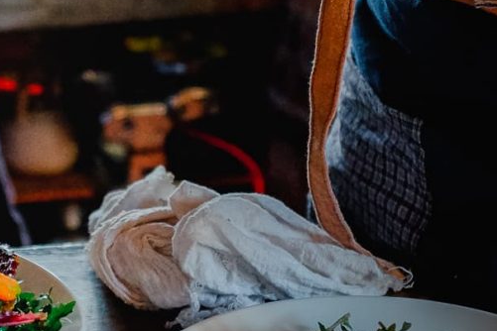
(1) For the log: distance between the point at (136, 76) and the point at (275, 290)? Give it in m. Number only.
Solution: 1.53
(2) How much distance separates the camera from the crumpled white cloth? Give it in m. Number only.
Solution: 1.19
(3) What's the z-distance of the point at (493, 217) from the camera? Give it in m. Number only.
Solution: 1.21
(4) I need to know: is the point at (403, 55) nearer the camera than the point at (136, 76) is? True or false?
Solution: true
(5) Work out how far the point at (275, 290) is from the camera's viewpoint. Give it in m. Number only.
Solution: 1.20
